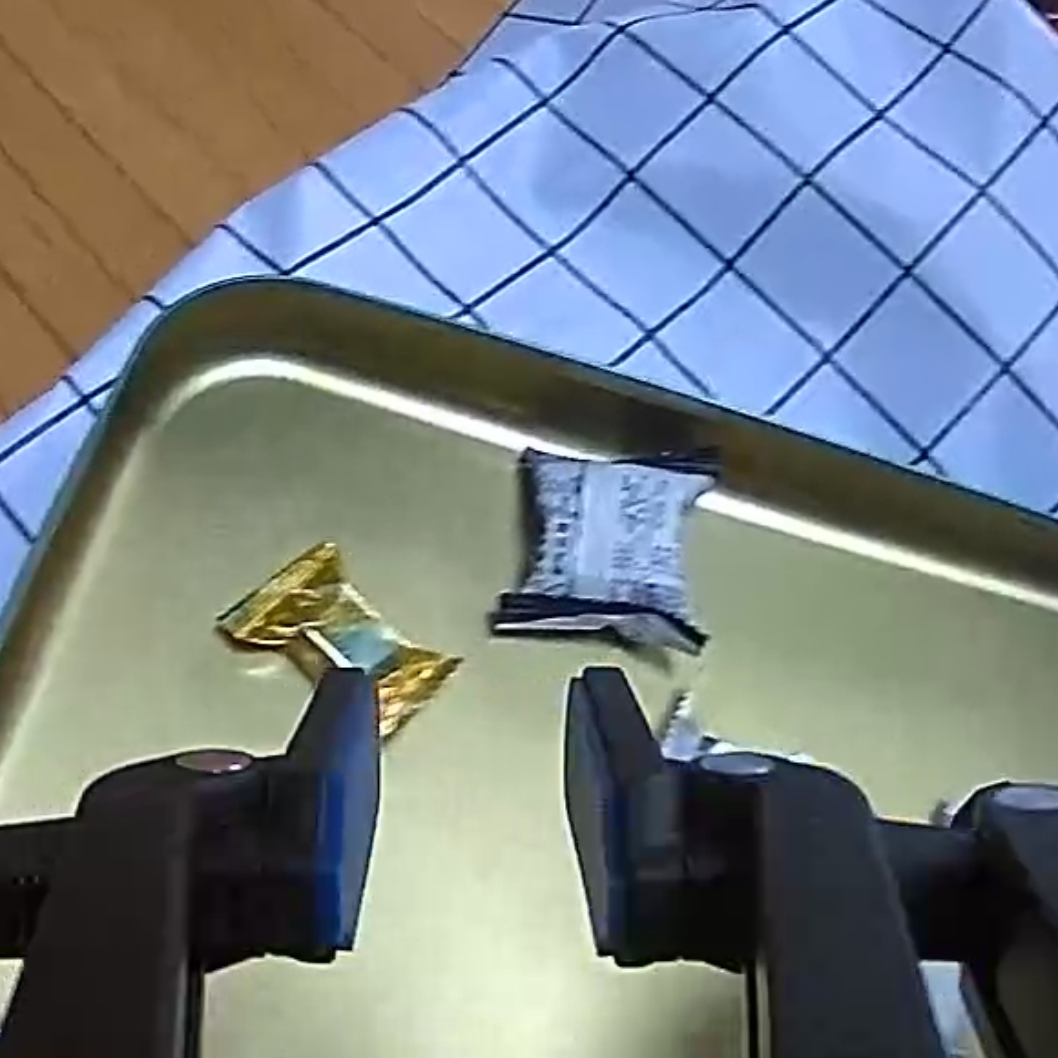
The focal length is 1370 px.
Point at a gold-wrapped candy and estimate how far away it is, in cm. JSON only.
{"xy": [303, 613], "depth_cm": 32.9}
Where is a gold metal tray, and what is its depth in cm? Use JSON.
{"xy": [902, 630], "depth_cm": 36.1}
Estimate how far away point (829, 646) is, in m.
0.355
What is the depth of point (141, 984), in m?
0.070
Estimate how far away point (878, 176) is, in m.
0.398
